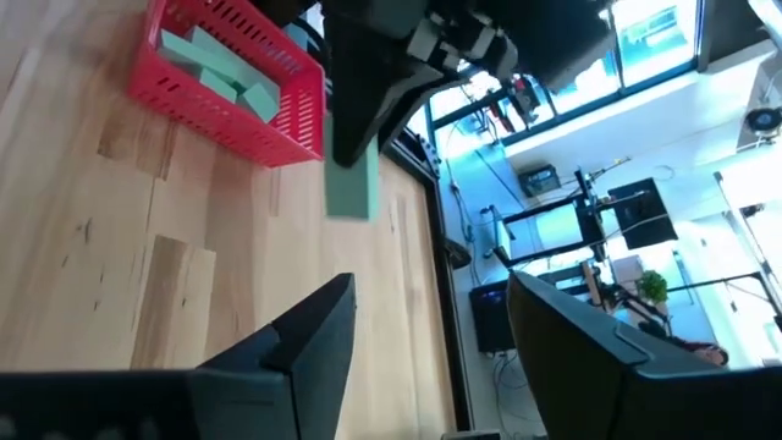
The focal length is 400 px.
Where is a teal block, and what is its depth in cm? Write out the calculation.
Location: (259, 99)
Edges: (246, 91), (277, 112)
Apparent span = √((277 - 246)² + (112 - 91)²) = 37 px
Actual span ≈ 3.0 cm
Distance from the camera = focal length · actual span / apparent span = 400 · 3.0 / 37 = 32.4 cm
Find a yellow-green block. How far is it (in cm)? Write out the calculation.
Location: (351, 182)
Edges: (325, 168), (378, 168)
Apparent span = 378 - 325 = 53 px
Actual span ≈ 3.0 cm
Distance from the camera = focal length · actual span / apparent span = 400 · 3.0 / 53 = 22.6 cm
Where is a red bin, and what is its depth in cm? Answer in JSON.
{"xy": [281, 142], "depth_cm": 31.7}
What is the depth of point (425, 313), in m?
0.538
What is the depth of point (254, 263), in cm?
31.7
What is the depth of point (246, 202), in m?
0.329
